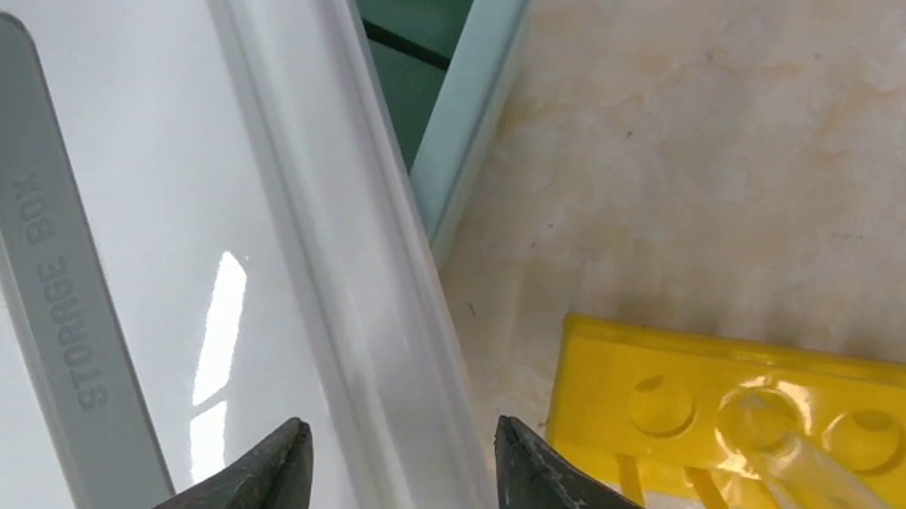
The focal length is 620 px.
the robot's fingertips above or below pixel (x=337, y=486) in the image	above
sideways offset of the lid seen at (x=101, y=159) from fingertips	left: 8.7 centimetres
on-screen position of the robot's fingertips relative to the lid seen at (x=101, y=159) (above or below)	below
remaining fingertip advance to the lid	7.3 centimetres
